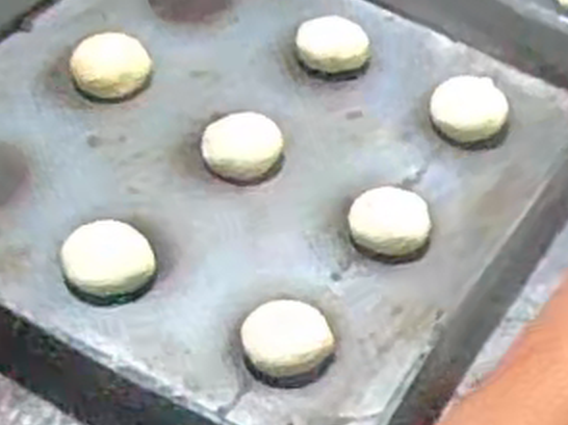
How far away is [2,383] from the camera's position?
0.70 meters

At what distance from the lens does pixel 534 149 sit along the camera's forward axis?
0.83m

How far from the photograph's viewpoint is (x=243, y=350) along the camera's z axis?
0.71 m

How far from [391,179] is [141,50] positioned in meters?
0.23

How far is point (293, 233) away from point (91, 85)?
0.673 ft

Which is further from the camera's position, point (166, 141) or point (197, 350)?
point (166, 141)

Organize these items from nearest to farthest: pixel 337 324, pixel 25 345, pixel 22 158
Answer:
pixel 25 345 < pixel 337 324 < pixel 22 158

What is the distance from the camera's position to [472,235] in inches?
30.34

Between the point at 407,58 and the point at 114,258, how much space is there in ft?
1.01

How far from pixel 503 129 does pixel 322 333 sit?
240 mm

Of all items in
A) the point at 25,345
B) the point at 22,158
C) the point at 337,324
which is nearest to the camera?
the point at 25,345

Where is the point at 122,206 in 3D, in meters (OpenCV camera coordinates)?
(-0.114, -0.004, 0.778)

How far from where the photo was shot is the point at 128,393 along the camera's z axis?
64.5 centimetres

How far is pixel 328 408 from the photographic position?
2.245 ft

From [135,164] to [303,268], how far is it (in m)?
0.15

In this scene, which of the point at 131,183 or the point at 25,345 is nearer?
the point at 25,345

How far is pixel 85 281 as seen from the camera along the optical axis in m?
0.73

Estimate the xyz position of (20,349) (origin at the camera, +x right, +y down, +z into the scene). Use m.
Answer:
(-0.160, 0.083, 0.667)

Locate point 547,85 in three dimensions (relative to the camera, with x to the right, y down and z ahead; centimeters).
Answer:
(21.4, -10.3, 88.6)

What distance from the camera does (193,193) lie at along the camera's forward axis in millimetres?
790

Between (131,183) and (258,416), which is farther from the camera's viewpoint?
(131,183)

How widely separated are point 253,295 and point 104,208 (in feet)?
0.40

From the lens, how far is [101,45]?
866 millimetres
